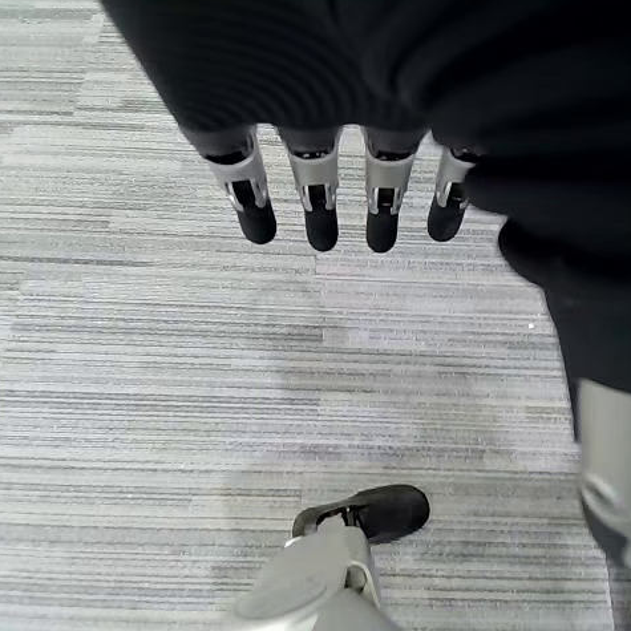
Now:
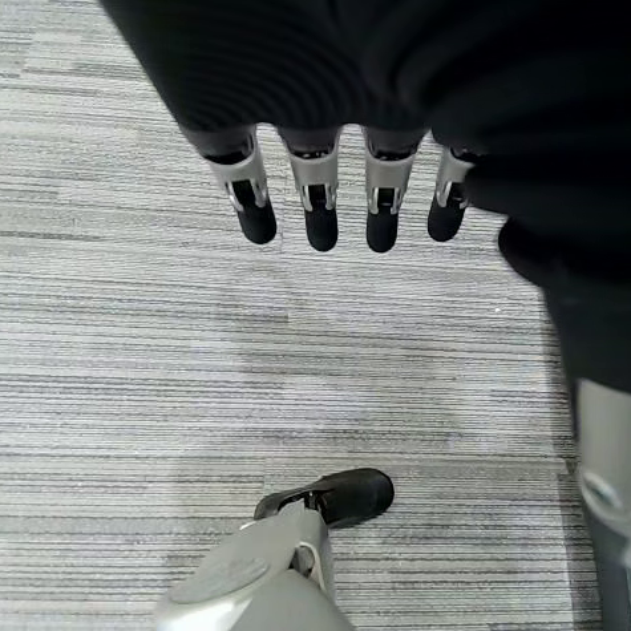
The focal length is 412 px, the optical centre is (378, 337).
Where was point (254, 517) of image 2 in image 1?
[293, 531]
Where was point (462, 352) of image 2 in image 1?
[496, 369]
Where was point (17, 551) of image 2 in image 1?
[73, 560]
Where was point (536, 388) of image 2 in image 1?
hidden
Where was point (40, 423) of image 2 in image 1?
[94, 438]
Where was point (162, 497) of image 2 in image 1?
[206, 510]
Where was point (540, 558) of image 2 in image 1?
[580, 578]
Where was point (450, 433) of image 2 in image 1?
[485, 450]
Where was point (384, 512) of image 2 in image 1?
[420, 528]
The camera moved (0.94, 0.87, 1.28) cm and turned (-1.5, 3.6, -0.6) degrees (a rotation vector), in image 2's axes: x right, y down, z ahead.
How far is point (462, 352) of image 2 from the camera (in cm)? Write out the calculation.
Same point in image 1: (496, 369)
Lens distortion: small
Corrected for the turn = (496, 369) rotated by (1.5, -3.6, 0.6) degrees = (468, 359)
Parallax in y = 359 − 352 = 7 px, too small to triangulate
Estimated depth ≈ 63.9 cm
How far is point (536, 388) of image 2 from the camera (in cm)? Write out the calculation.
Same point in image 1: hidden, so can't triangulate
Estimated depth ≈ 63.6 cm
